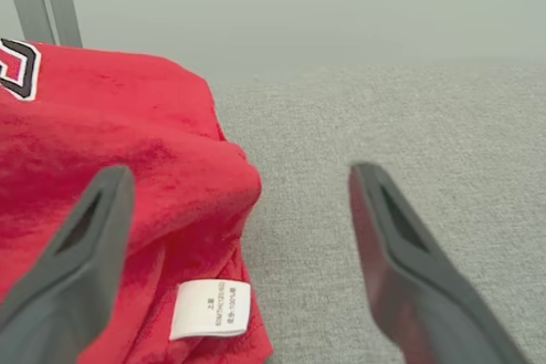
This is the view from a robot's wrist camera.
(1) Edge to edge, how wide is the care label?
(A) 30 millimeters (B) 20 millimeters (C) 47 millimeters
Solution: (A) 30 millimeters
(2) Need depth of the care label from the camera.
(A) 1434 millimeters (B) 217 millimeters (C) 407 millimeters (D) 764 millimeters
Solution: (B) 217 millimeters
